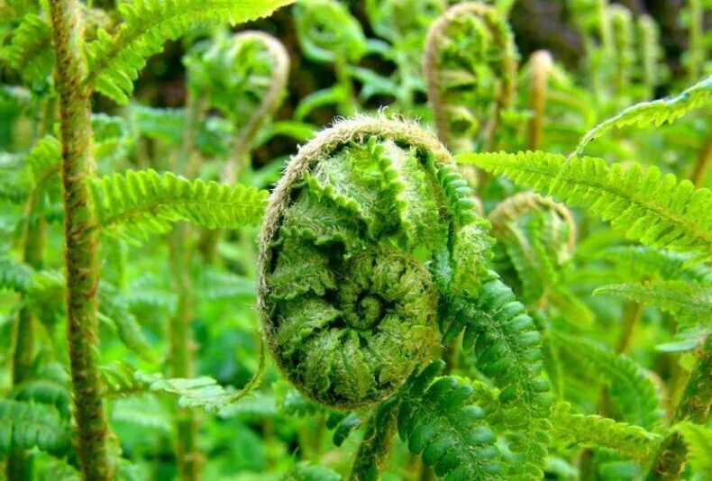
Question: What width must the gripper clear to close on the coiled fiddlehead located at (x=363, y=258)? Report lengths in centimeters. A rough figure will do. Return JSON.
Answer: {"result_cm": 4}

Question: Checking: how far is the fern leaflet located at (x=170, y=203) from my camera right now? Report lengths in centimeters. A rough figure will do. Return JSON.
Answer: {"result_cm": 26}

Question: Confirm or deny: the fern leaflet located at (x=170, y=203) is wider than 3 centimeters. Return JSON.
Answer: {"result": false}

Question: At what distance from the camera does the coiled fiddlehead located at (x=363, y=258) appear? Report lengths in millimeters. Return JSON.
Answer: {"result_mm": 234}

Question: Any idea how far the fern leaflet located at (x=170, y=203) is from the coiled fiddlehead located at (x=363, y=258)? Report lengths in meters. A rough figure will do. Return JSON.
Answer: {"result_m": 0.05}

